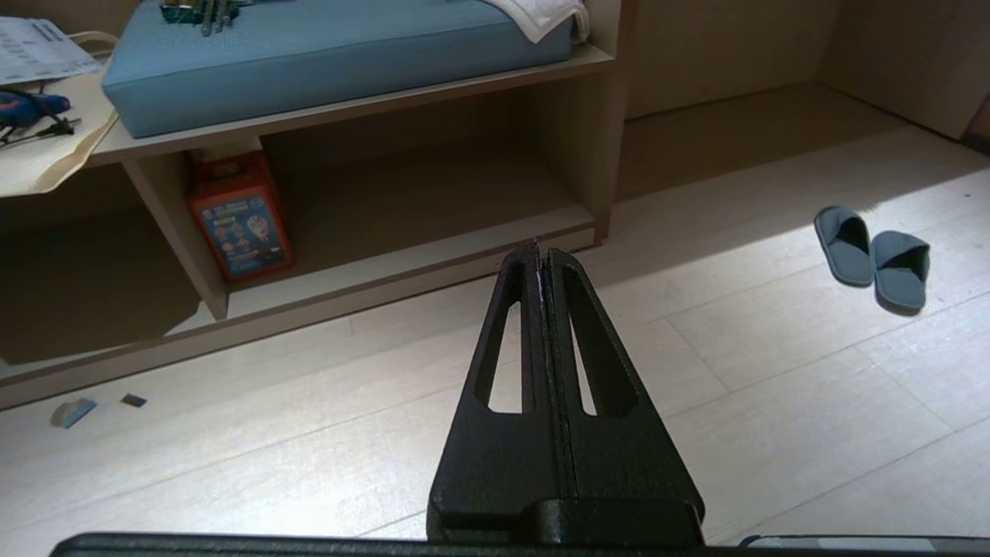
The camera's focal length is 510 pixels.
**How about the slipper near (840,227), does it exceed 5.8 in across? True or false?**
False.

